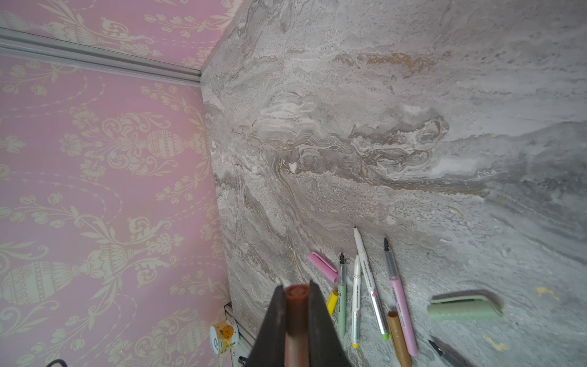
Depth-wise, of the spot at pixel x=270, y=259 and the spot at pixel x=349, y=107, the nearer is the spot at pixel x=349, y=107.
Depth-wise, of the spot at pixel x=211, y=224 and the spot at pixel x=421, y=351, the nearer is the spot at pixel x=421, y=351.
Depth-wise, of the spot at pixel x=167, y=148 and the spot at pixel x=231, y=54, the nearer is the spot at pixel x=231, y=54.
